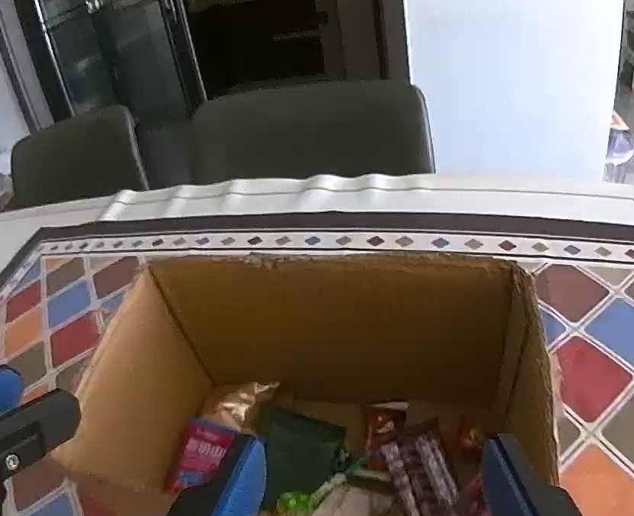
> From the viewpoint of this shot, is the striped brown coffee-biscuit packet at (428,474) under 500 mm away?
Yes
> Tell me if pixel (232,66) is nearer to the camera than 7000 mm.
Yes
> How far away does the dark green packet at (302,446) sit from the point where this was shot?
Around 286 mm
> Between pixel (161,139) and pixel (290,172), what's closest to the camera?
Pixel (290,172)
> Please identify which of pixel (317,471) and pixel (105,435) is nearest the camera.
Pixel (105,435)
